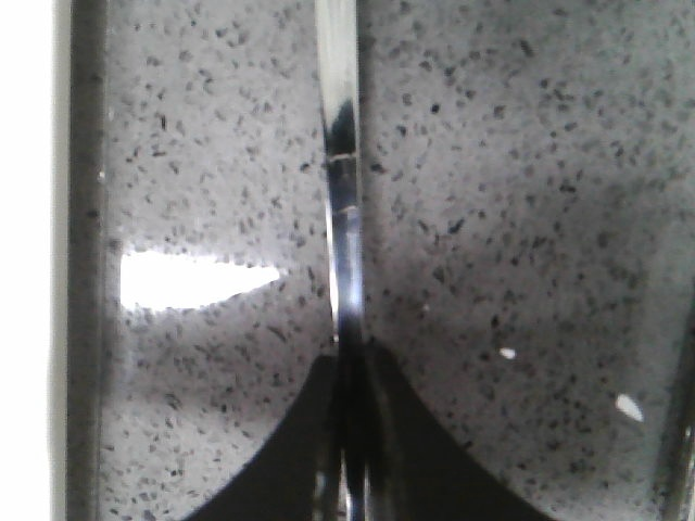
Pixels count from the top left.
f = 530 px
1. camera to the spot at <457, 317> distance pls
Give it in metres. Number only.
0.121
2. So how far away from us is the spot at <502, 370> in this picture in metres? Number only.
0.123
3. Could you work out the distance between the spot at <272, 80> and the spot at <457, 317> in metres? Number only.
0.066
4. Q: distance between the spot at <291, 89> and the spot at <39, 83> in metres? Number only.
0.049
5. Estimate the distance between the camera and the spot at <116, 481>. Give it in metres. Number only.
0.131
